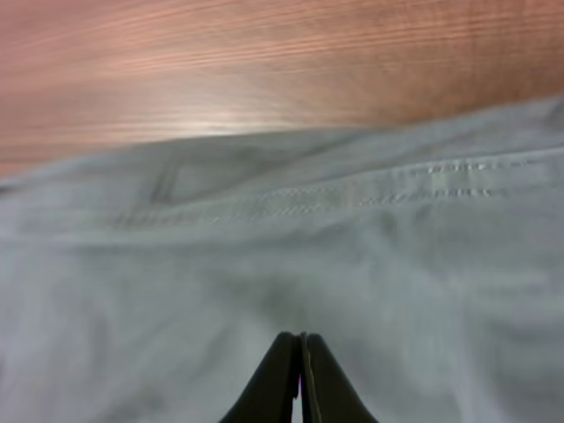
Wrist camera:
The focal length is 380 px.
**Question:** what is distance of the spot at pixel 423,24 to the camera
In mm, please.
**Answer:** 149

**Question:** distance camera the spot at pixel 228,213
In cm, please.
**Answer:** 19.8

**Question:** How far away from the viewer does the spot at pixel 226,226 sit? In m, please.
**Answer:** 0.198

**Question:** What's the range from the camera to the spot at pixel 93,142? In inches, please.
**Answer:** 9.7

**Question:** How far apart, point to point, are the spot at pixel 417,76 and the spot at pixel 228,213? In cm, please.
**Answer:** 10.9

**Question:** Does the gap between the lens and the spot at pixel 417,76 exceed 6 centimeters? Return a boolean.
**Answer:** True

